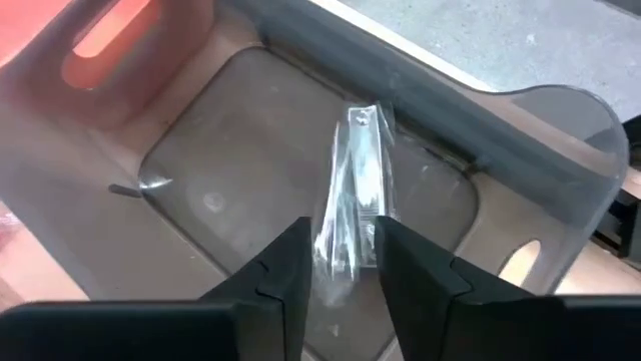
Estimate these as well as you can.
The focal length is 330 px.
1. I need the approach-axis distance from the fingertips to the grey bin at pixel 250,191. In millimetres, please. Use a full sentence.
Measured along the approach axis, the fingertips are short of the grey bin at pixel 250,191 by 77 mm.
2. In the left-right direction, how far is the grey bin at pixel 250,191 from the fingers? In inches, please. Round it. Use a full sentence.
Laterally, the grey bin at pixel 250,191 lies away from the gripper tips by 2 in to the left.
